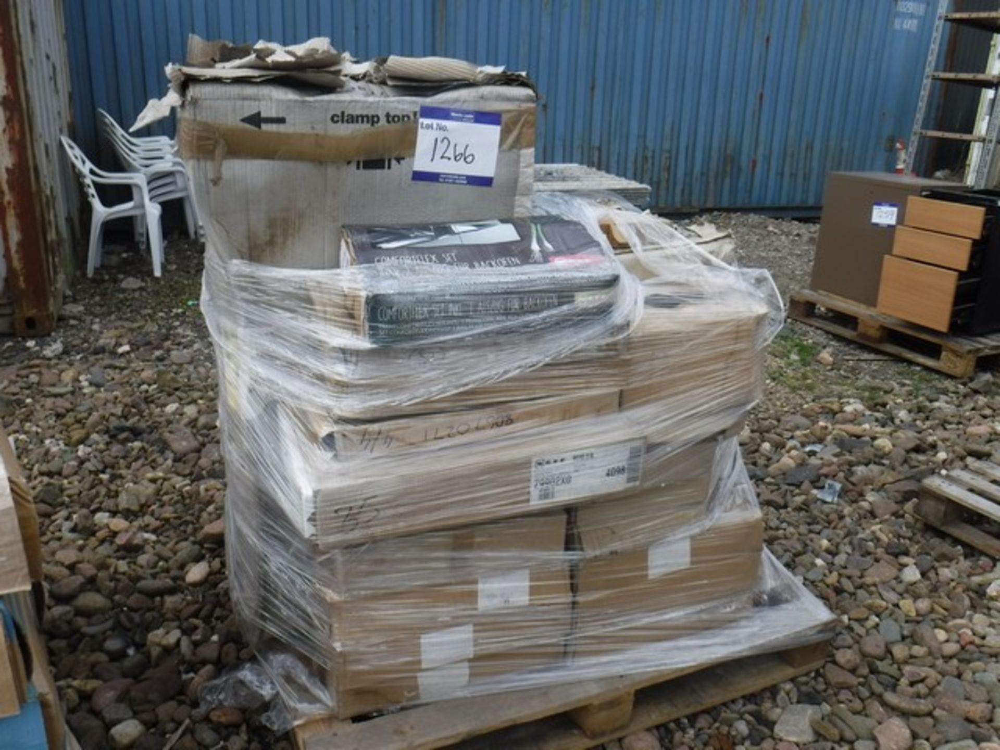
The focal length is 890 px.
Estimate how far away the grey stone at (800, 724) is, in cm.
228.1
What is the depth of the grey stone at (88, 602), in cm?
258.2
